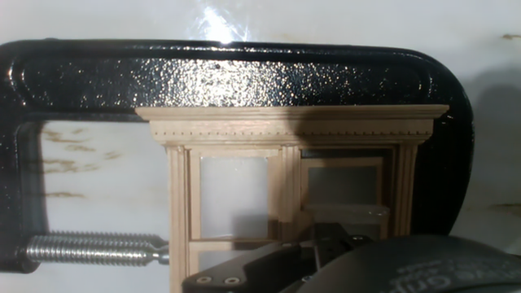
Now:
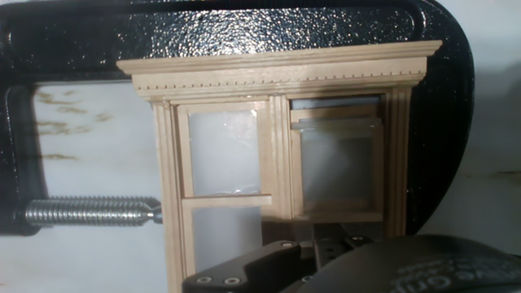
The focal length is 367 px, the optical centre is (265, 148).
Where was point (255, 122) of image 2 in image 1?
[266, 169]
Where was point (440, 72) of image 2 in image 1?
[443, 129]
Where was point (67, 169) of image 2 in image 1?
[72, 205]
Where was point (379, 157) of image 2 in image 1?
[384, 208]
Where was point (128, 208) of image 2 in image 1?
[133, 248]
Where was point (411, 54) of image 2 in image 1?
[419, 116]
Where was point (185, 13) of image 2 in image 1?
[203, 61]
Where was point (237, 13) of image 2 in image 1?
[253, 64]
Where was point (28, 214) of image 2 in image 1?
[29, 251]
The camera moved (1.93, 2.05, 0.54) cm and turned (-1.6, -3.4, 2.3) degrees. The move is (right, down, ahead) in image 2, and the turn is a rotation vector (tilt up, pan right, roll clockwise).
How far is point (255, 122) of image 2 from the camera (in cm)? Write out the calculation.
Same point in image 1: (266, 169)
Lens distortion: small
Corrected for the turn = (266, 169) rotated by (1.6, 3.4, -2.3) degrees = (288, 158)
Disparity in y = 158 - 122 = 36 px
Pixels from centre = 158 - 148 = 10 px
Depth = (focal length · move down - pixels from centre · move ahead) / disparity = (367 · 2.05 - 10 · 0.54) / 36 = (752.35 - 5.4) / 36 = 746.95 / 36 = 20.7 cm
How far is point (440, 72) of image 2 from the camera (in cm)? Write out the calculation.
Same point in image 1: (443, 129)
Lens distortion: small
Corrected for the turn = (443, 129) rotated by (1.6, 3.4, -2.3) degrees = (470, 110)
Disparity in y = 110 - 72 = 38 px
Pixels from centre = 110 - 148 = -38 px
Depth = (focal length · move down - pixels from centre · move ahead) / disparity = (367 · 2.05 - (-38) · 0.54) / 38 = (752.35 - (-20.52)) / 38 = 772.87 / 38 = 20.3 cm
